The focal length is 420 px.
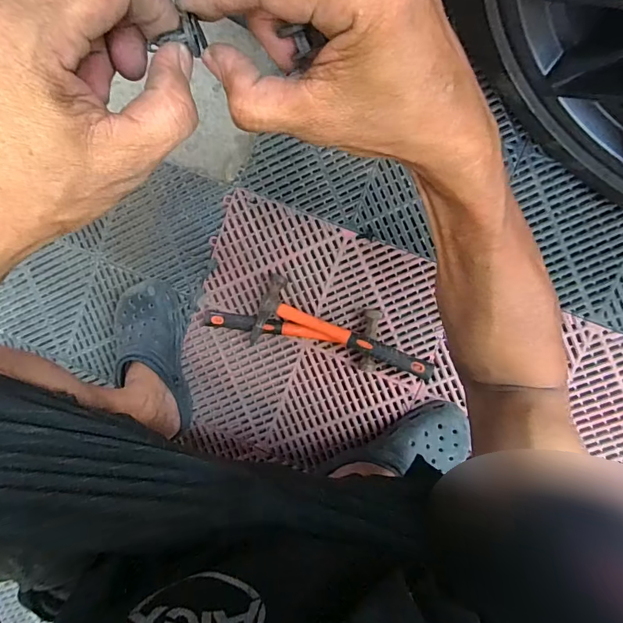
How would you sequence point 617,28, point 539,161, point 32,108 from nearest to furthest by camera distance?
point 32,108 → point 617,28 → point 539,161

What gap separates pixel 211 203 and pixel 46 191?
0.561 m

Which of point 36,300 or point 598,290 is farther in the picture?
point 36,300

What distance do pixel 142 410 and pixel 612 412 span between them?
0.709 meters

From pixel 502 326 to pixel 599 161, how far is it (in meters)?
0.421

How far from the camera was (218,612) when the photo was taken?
0.823 feet

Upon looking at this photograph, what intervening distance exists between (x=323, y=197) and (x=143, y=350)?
0.372m

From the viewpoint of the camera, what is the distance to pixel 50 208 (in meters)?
0.172

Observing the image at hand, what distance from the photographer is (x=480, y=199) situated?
0.749 ft

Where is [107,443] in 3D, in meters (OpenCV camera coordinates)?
(-0.174, 0.112, 0.358)

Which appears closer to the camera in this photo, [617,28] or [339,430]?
[617,28]

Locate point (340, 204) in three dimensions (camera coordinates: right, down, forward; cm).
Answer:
(4.6, -17.1, 67.0)

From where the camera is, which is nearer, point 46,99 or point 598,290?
point 46,99

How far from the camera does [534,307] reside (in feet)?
0.932

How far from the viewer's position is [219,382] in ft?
2.387

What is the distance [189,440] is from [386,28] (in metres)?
0.715

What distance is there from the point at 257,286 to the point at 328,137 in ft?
1.681

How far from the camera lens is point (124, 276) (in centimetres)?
73.9

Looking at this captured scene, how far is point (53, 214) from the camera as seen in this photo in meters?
0.176

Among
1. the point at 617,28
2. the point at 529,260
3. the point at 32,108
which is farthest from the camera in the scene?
the point at 617,28

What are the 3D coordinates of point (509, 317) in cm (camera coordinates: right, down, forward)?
(13.6, 0.4, 28.8)

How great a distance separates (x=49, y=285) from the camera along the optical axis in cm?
76.7

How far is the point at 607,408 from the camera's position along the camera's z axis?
0.645 m
